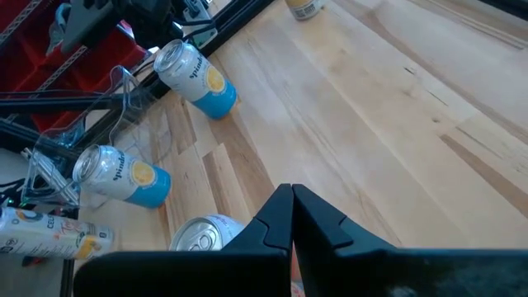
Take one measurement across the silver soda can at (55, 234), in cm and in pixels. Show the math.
True size ≈ 5.6 cm
Endpoints: (53, 256), (57, 216)
Apparent size = √((57 − 53)² + (256 − 216)²) = 40 px
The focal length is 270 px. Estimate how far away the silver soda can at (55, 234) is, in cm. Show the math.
Distance from the camera = focal length × true size / apparent size = 270 × 5.6 / 40 = 37.8 cm
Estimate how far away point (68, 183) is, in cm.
57.3
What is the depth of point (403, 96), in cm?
30.2
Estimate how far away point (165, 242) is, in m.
0.391
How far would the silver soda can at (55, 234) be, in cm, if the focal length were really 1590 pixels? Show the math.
Distance from the camera = focal length × true size / apparent size = 1590 × 5.6 / 40 = 222.6 cm
